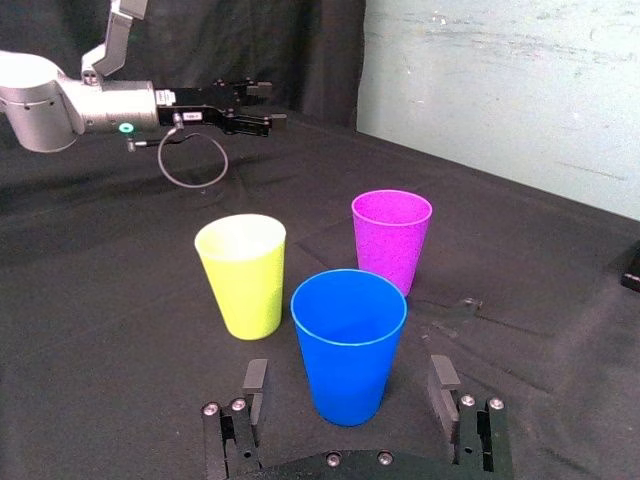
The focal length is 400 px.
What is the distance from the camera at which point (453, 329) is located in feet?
1.024

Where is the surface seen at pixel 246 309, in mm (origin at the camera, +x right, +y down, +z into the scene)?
(-56, 45, 283)

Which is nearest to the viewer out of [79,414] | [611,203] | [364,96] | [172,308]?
[79,414]

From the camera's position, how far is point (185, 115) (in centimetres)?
45.8

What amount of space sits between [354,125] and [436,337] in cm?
76.1

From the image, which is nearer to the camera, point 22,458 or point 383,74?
point 22,458

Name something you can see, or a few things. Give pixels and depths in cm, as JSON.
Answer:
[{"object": "blue cup", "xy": [348, 345], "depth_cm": 18.8}, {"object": "yellow-green cup", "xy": [241, 275], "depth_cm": 26.1}]

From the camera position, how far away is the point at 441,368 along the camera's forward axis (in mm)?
167

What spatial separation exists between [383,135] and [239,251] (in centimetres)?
86.7

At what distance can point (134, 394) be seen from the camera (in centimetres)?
26.4

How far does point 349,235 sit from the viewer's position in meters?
0.438

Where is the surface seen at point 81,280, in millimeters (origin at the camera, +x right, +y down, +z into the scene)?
(-232, 33, 374)

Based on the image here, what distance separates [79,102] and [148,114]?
6.7 cm

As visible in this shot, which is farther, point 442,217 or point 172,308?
point 442,217

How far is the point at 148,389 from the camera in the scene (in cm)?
26.8

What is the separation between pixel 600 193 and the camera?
70.4 centimetres

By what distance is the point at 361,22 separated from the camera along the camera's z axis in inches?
34.96

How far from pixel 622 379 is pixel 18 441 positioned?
1.292ft
